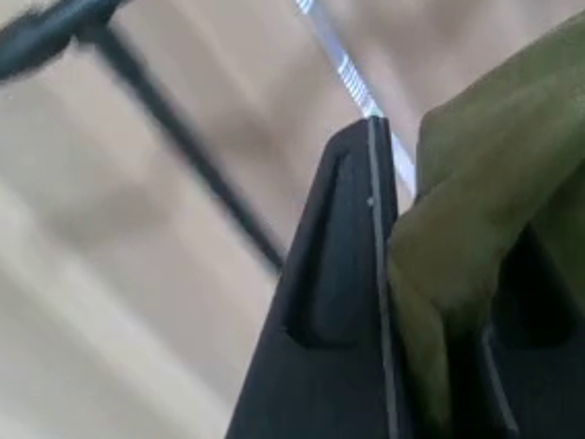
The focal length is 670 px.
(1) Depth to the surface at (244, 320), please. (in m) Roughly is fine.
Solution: Maybe 0.84 meters.
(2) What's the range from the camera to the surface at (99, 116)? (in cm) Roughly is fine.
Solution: It's roughly 66 centimeters from the lens.
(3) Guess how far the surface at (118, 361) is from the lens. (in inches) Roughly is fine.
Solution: I'd estimate 33 inches.
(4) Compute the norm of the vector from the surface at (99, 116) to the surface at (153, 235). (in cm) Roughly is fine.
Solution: Roughly 15 centimeters in a straight line.
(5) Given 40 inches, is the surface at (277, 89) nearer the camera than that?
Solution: Yep.
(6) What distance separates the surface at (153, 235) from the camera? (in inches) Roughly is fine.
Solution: 29 inches.
